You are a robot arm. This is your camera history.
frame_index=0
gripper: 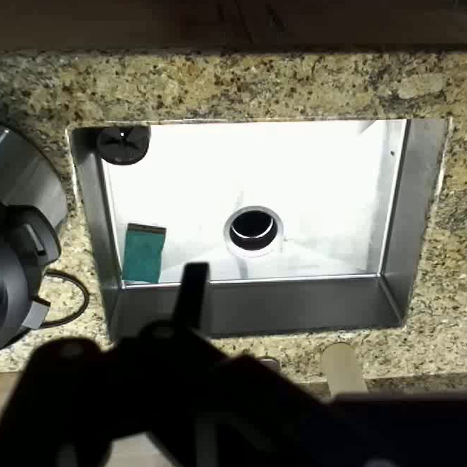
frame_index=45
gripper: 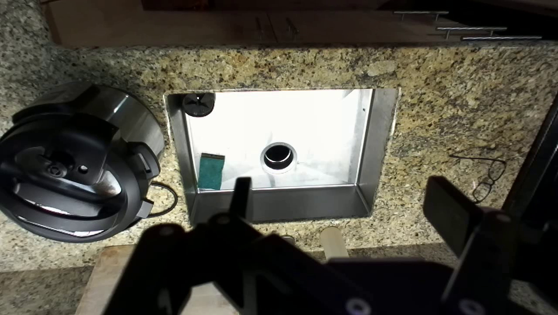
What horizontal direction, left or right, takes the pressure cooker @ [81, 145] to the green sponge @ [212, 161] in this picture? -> Right.
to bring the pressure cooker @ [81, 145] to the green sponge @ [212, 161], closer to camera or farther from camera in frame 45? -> Farther.
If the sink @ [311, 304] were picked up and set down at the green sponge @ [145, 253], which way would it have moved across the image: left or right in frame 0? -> Left.
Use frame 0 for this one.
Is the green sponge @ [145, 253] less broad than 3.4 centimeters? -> No.
